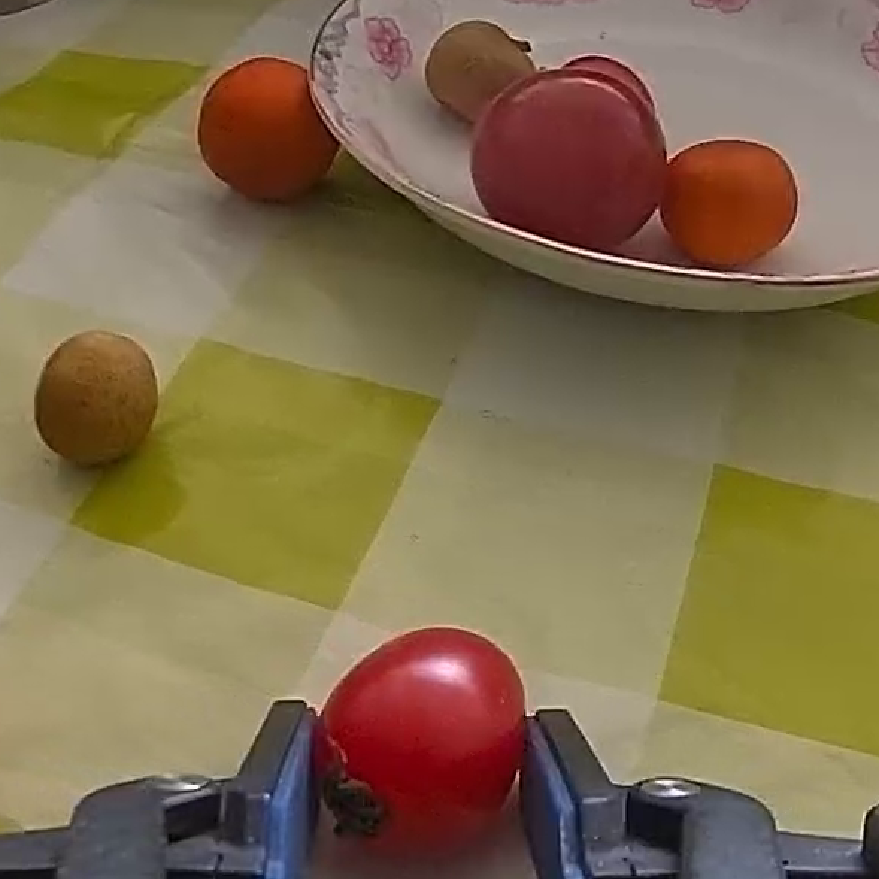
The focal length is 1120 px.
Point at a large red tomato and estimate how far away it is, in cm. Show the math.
Location: (417, 746)
Endpoints: (420, 630), (420, 848)
Size in pixels = 848 − 630 = 218 px
True size ≈ 2.8 cm
Distance from the camera = focal length × true size / size in pixels = 1120 × 2.8 / 218 = 14.4 cm
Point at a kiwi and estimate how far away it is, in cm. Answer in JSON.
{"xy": [475, 60], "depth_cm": 27.0}
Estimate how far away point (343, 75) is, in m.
0.26
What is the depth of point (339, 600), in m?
0.19
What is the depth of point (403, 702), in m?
0.14
